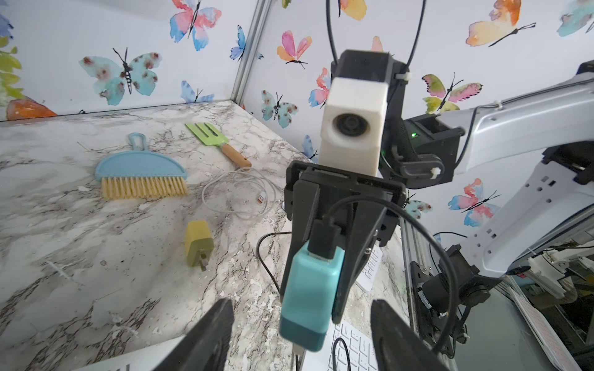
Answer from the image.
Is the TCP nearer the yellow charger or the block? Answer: block
